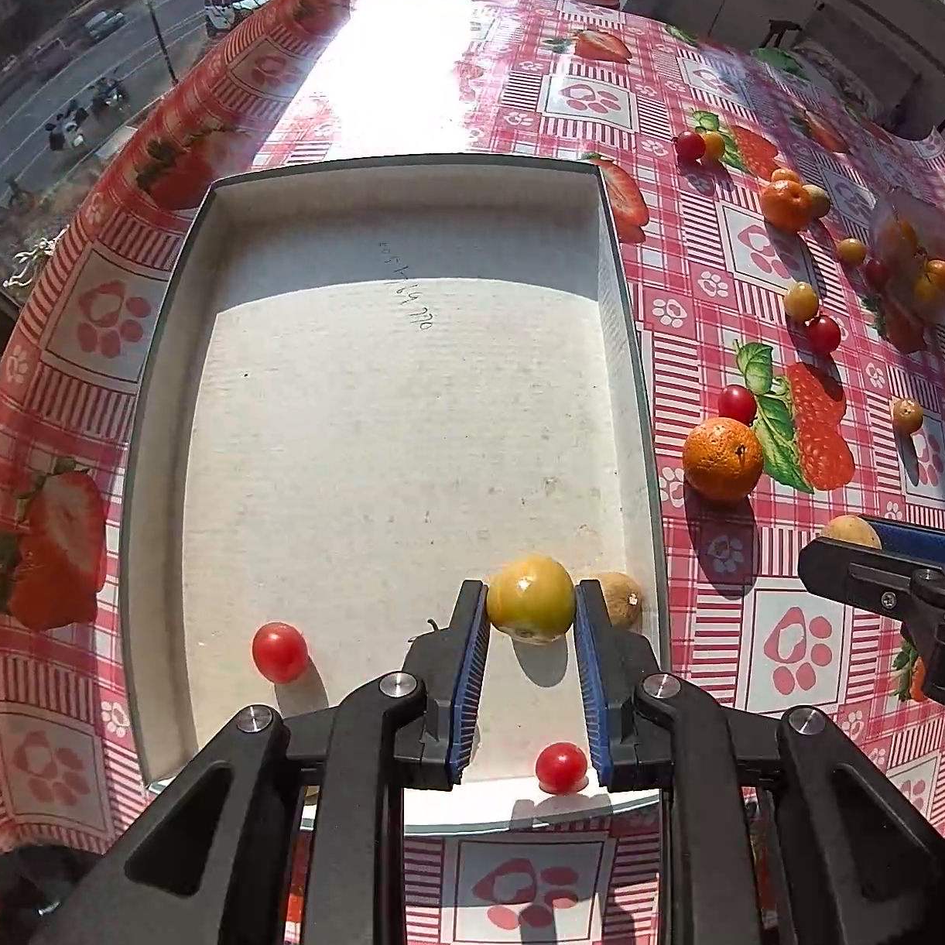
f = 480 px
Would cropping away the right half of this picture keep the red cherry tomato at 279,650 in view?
Yes.
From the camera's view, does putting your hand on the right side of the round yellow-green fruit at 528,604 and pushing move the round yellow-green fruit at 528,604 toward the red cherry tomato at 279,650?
Yes.
